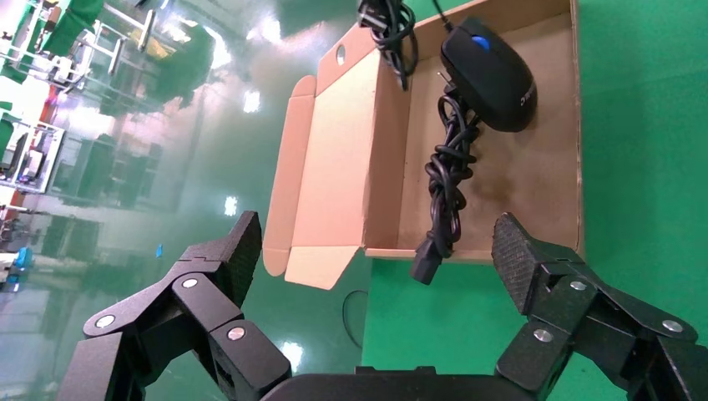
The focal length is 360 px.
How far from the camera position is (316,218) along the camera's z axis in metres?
0.464

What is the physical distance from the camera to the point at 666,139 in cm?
26.3

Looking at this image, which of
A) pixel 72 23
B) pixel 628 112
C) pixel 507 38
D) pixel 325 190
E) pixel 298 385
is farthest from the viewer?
pixel 72 23

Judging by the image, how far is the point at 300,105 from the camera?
0.554 metres

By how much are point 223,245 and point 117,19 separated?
5.396 meters

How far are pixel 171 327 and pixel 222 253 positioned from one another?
0.100 feet

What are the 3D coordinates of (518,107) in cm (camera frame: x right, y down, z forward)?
(11.4, -6.8, 25.1)

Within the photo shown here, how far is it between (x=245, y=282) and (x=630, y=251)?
0.888 ft

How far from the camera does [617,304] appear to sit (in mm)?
100

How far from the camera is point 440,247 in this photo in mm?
291

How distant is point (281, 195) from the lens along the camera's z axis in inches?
21.01

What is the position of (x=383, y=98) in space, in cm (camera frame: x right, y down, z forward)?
(3.2, -11.9, 40.7)

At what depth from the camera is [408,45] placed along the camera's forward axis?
0.404 m

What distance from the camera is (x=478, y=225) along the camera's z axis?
335 mm

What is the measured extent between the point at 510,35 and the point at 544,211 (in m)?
0.185

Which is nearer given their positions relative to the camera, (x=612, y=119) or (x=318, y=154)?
(x=612, y=119)

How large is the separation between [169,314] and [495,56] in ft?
0.808

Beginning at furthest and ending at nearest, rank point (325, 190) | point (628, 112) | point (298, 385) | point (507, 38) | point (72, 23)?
point (72, 23)
point (325, 190)
point (507, 38)
point (628, 112)
point (298, 385)

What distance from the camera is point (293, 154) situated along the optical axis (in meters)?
0.536

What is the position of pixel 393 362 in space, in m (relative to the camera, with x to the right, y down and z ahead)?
(0.038, 0.155, 0.356)

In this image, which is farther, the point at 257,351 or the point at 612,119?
the point at 612,119

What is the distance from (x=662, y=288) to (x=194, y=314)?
0.965 ft

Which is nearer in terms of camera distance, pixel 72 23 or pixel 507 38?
pixel 507 38
